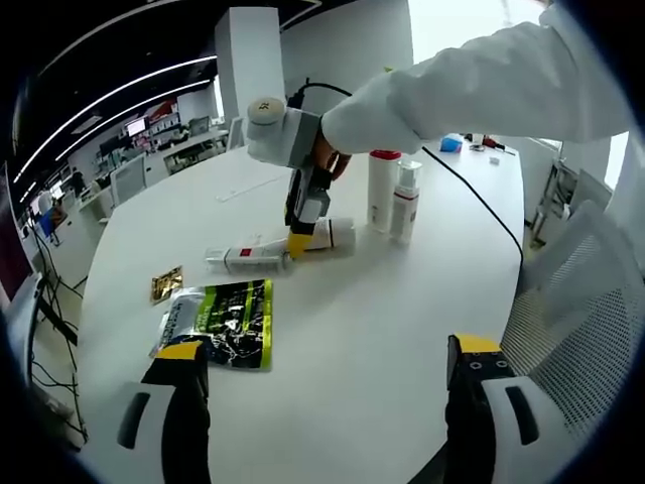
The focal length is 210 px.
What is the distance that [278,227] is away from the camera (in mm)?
362

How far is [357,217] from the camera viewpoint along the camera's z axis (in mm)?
371

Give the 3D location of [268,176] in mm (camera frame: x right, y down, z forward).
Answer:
(-162, -182, 563)

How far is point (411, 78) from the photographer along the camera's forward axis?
136 millimetres

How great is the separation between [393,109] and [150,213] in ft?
2.237

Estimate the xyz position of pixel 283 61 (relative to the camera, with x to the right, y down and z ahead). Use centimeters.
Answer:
(-76.7, -324.2, 274.2)

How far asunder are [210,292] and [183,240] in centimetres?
17.9

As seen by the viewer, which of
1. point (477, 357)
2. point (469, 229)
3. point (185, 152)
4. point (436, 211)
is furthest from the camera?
point (185, 152)

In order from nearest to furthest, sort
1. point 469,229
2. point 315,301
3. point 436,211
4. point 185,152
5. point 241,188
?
1. point 315,301
2. point 469,229
3. point 436,211
4. point 241,188
5. point 185,152

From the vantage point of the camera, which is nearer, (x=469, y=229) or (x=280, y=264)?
(x=280, y=264)

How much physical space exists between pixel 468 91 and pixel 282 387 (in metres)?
0.310

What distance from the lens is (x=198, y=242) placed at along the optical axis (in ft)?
1.132

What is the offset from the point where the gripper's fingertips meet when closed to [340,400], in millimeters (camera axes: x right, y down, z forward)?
(14, 89, 26)

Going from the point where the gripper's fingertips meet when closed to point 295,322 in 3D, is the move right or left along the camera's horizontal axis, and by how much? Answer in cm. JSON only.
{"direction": "left", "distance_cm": 3.1}

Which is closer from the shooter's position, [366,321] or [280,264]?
[366,321]

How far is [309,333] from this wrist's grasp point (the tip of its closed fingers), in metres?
0.096

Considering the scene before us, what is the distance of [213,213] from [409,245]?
40.3 centimetres

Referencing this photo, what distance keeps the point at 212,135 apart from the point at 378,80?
106.71 inches

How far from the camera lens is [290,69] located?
2.768 m

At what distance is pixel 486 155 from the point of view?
0.759m

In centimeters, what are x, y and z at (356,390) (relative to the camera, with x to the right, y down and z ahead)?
(2.7, 13.3, 15.7)

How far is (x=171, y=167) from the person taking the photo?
3.016 meters

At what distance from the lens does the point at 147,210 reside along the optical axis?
50.8 centimetres

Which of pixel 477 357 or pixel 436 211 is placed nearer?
pixel 477 357

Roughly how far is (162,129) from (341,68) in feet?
16.416

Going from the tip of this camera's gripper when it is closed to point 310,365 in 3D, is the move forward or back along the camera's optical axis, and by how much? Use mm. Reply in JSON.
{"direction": "forward", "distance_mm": 56}

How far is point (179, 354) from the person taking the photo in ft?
0.243
